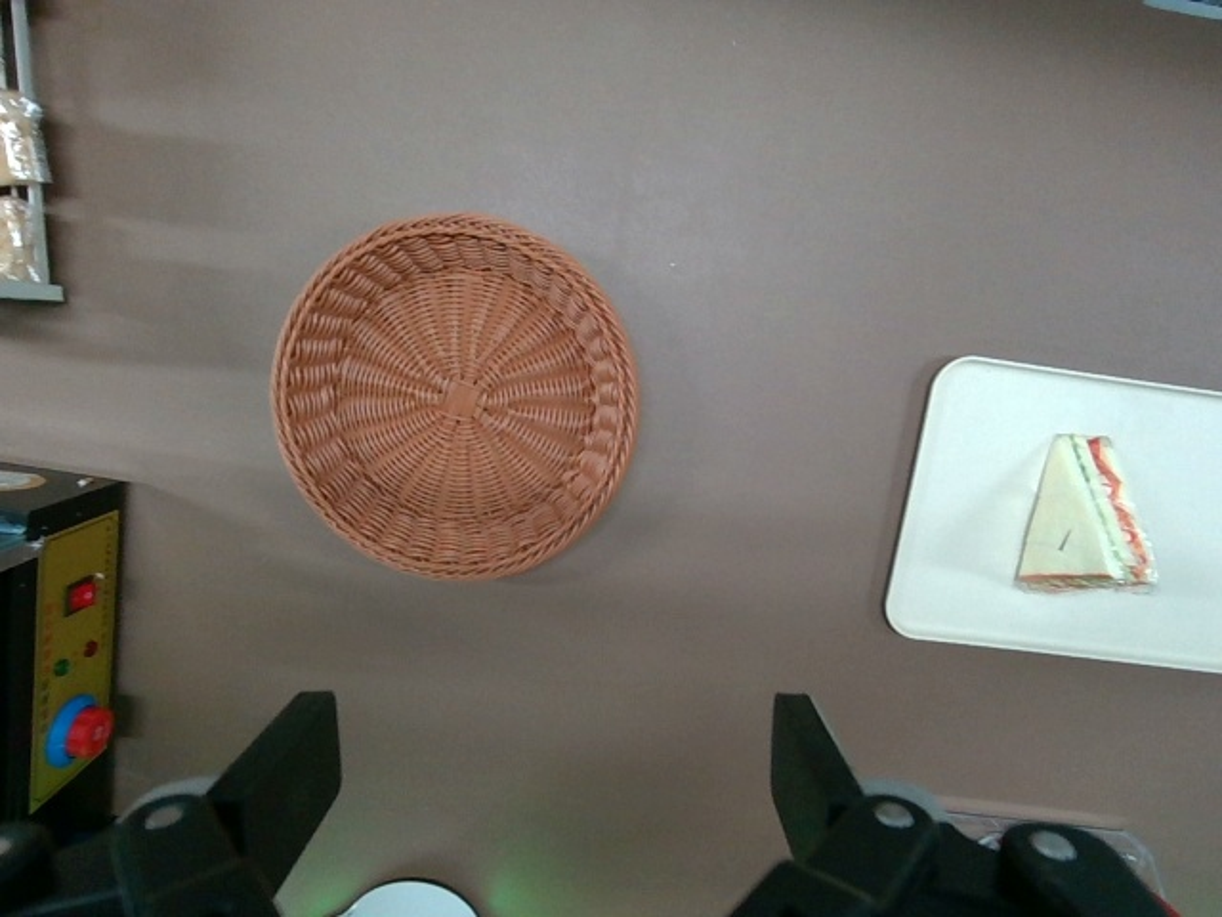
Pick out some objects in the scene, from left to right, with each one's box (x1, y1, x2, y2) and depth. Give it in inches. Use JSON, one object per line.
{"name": "black yellow control box", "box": [0, 462, 126, 839], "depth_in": 22.1}
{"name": "white round object", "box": [118, 776, 218, 821], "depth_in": 27.5}
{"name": "round wicker basket", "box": [273, 214, 638, 579], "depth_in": 24.9}
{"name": "white rectangular tray", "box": [886, 357, 1222, 672], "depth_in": 26.2}
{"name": "clear plastic food package", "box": [1016, 434, 1157, 592], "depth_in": 24.7}

